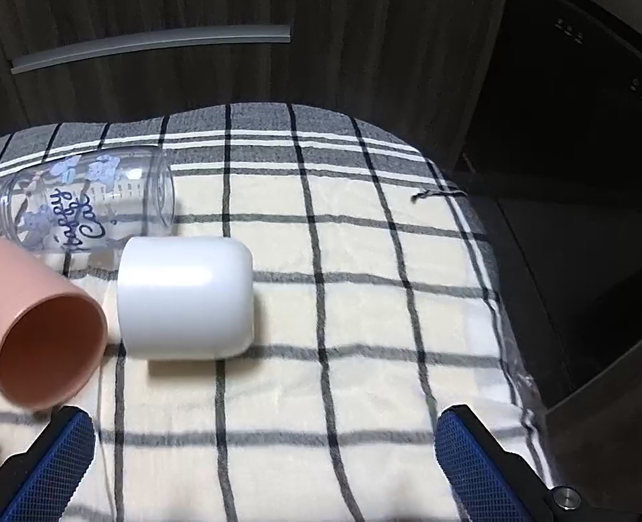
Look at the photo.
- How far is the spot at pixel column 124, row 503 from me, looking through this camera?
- ~6.7 in
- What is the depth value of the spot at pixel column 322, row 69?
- ~30.9 in
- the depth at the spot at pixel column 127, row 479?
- ~7.0 in
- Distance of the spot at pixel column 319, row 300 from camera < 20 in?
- yes
